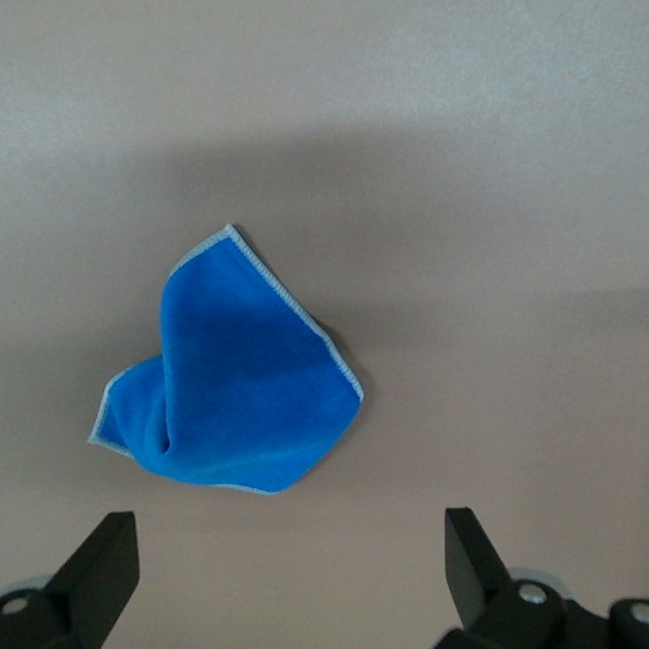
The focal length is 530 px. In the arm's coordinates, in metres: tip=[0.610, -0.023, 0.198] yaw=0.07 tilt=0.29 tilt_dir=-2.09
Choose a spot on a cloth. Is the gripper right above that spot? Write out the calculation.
Cloth: pixel (250, 392)
Going straight down, the gripper lands at: (357, 309)
Error right in the picture ≈ -0.063 m
Error up in the picture ≈ -0.042 m
Picture right, in the arm's axes = (cos(yaw), sin(yaw)) = (cos(0.07), sin(0.07)) = (0.998, 0.070)
Picture up, in the arm's axes = (-sin(yaw), cos(yaw)) = (-0.070, 0.998)
Move = error right × picture right + error up × picture up = -0.063 × (0.998, 0.070) + (-0.042) × (-0.070, 0.998) = (-0.060, -0.046) m
New position = tip + move = (0.610, -0.023) + (-0.060, -0.046) = (0.550, -0.069) m
Distance to move = √((-0.060)² + (-0.046)²) = 0.076 m
Lined up (within 0.02 m)? 0.076 ≥ 0.02, so no
